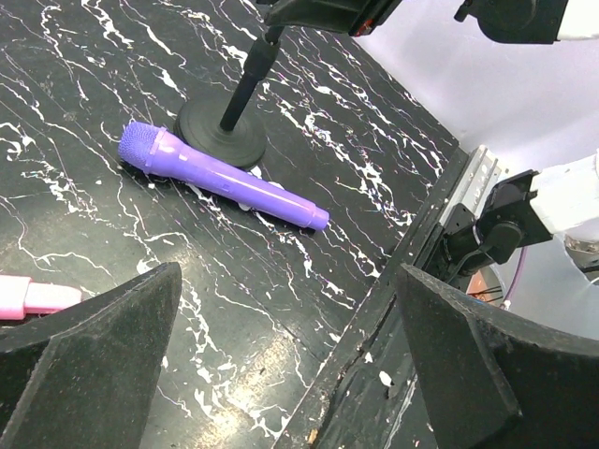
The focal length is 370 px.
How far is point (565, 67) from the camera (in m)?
0.565
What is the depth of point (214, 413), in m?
0.314
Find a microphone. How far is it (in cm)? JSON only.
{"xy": [148, 147], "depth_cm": 34.7}
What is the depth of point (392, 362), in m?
0.416
